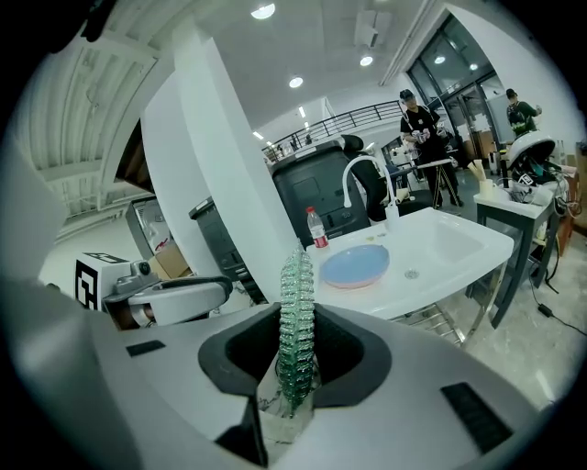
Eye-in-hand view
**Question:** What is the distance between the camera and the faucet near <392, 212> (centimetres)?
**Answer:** ~53.0 centimetres

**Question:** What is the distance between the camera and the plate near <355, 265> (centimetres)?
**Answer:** ~50.4 centimetres

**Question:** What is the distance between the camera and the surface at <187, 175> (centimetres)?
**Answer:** ~106.6 centimetres

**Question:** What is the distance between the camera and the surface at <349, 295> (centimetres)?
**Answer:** ~37.7 centimetres

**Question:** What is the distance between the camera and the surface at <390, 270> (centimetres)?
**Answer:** ~40.0 centimetres

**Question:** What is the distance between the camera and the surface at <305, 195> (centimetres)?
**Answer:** ~88.3 centimetres

